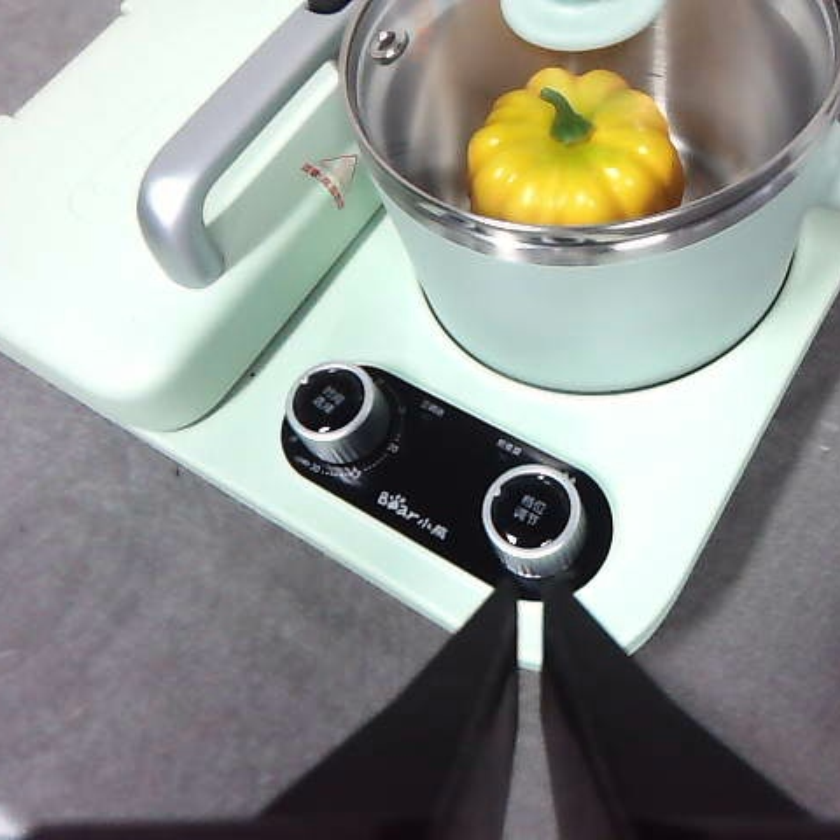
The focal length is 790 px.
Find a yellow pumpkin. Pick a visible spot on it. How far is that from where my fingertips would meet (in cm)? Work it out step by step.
Where the fingertips would meet: at (532, 606), depth ≈ 12.3 cm
Yellow pumpkin: at (574, 147), depth ≈ 27.9 cm
Forward = object depth - fingertip depth = 27.9 - 12.3 = 15.6 cm
Right of the fingertips ≈ 1.6 cm
Down from the fingertips ≈ -12.5 cm
Distance = √(forward² + right² + down²) = √(15.6² + 1.6² + (-12.5)²) = 20.1 cm
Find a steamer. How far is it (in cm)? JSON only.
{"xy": [627, 289], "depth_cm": 23.4}
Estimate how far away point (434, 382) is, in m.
0.304
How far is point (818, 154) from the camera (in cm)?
23.0
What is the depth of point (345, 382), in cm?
28.4
